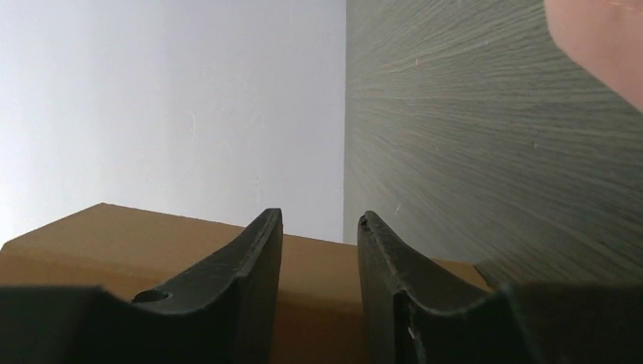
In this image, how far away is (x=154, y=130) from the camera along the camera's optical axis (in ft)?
2.683

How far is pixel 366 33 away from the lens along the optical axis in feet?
1.677

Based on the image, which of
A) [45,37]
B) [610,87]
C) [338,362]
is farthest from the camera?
[45,37]

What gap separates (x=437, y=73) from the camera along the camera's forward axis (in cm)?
24.5

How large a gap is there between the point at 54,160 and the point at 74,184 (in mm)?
58

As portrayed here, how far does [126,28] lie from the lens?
77.5 centimetres

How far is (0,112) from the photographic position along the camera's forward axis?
79.0cm

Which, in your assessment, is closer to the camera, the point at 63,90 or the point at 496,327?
the point at 496,327

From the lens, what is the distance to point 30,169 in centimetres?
81.7

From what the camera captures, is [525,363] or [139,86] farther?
[139,86]

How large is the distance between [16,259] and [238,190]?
71.5cm

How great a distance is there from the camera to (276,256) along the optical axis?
0.130 metres

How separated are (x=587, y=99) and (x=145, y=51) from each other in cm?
81.5

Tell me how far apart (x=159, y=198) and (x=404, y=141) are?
0.654 m

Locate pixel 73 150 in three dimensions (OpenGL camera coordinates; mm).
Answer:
(-484, 61, -815)

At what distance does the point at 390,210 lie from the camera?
37.6 cm

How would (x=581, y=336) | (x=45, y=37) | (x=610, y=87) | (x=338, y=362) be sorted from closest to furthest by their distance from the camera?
(x=581, y=336)
(x=610, y=87)
(x=338, y=362)
(x=45, y=37)

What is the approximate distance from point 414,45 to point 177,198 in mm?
672

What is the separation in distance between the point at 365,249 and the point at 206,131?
2.488 ft

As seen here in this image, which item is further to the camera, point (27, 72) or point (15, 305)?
point (27, 72)

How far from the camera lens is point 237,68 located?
80.4 cm

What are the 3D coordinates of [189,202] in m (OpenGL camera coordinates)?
(-0.266, -0.041, -0.852)

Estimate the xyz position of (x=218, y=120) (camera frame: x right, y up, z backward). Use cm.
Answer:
(-20.2, 12.0, -82.2)
